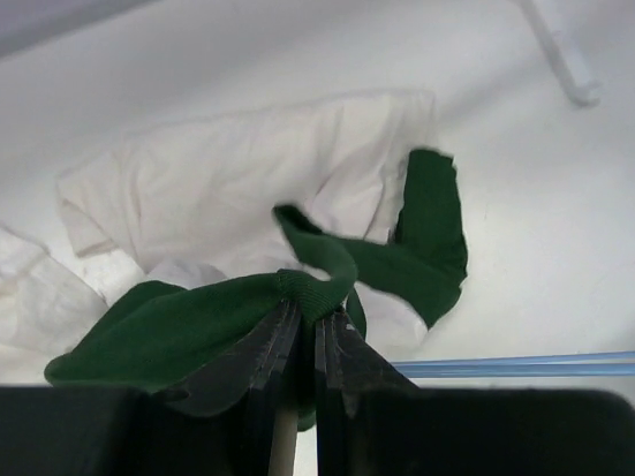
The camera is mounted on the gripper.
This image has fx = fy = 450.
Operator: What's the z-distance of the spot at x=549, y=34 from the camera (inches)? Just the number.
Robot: 22.7
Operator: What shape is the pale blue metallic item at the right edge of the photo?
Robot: Long, thin and straight
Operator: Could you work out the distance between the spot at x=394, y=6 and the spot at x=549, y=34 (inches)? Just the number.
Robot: 7.9
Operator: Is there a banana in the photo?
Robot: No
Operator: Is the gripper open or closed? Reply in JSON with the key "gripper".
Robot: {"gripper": "closed"}
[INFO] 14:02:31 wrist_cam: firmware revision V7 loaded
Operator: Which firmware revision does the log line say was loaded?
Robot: The log line says firmware revision V7 was loaded.
